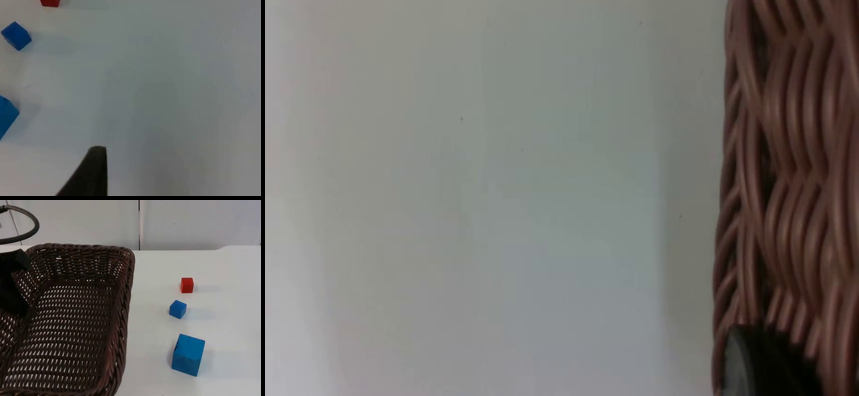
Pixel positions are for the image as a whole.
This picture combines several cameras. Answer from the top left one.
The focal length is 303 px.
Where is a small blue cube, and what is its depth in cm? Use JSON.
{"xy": [16, 35], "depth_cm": 47.6}
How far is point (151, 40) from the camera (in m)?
0.507
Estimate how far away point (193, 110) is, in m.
0.451
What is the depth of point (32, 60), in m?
0.488
